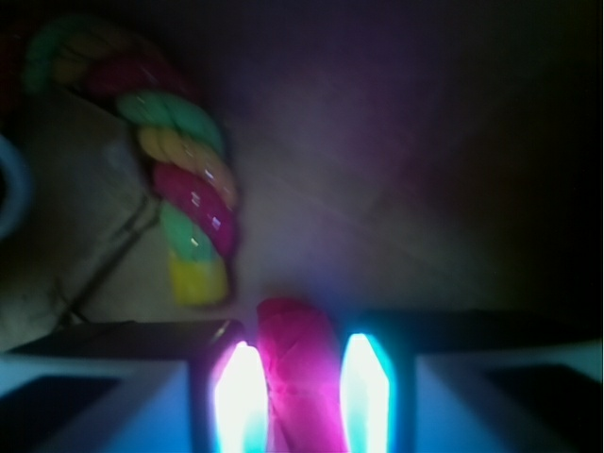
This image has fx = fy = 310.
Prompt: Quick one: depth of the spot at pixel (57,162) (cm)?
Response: Somewhere near 7.9 cm.

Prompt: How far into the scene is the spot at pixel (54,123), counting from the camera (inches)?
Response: Approximately 3.0 in.

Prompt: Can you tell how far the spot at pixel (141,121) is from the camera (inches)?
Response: It's roughly 2.7 in from the lens.

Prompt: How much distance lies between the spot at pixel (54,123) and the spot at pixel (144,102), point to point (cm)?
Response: Somewhere around 3.1 cm.

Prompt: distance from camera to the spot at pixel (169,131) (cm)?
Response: Somewhere near 6.7 cm.

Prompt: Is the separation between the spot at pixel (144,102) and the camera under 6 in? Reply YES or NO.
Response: YES

